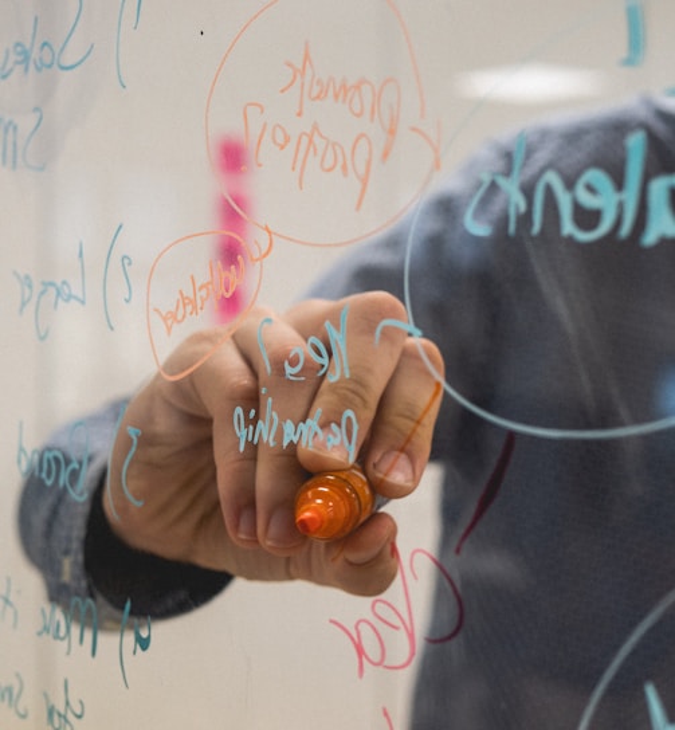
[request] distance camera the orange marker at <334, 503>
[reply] Maybe 368 millimeters.
